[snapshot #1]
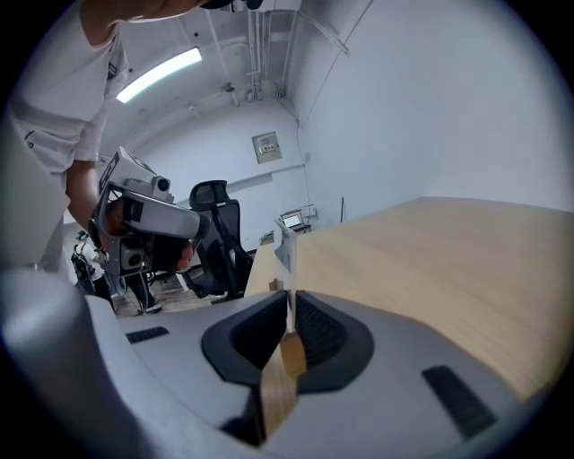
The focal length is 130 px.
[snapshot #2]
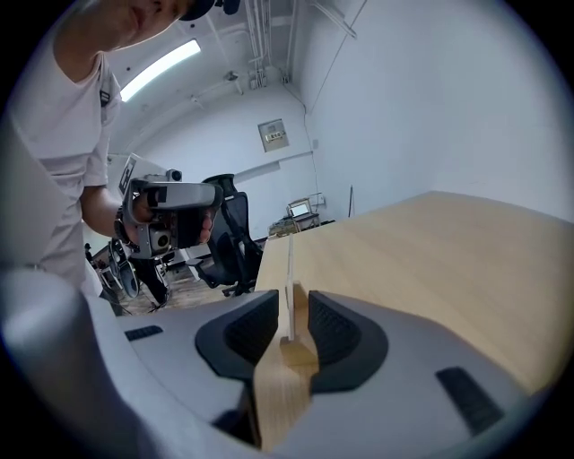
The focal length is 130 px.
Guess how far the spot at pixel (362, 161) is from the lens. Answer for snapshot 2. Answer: 1.14 meters.
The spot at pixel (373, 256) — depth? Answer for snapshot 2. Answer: 0.28 meters.
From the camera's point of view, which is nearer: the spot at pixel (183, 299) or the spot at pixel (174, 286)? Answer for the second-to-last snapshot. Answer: The spot at pixel (183, 299).
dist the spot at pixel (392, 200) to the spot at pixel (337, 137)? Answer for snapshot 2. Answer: 0.99 meters.
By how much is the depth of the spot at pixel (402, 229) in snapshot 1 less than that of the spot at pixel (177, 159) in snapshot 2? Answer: 1.70 meters.
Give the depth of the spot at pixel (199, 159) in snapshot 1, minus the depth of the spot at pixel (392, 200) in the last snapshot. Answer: 1.12 meters.
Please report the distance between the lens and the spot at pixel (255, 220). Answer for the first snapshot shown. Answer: 2.48 meters.
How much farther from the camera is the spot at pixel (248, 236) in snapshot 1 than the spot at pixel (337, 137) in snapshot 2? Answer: 1.15 meters.
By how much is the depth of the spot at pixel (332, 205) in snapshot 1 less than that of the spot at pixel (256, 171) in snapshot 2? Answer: 0.37 meters.
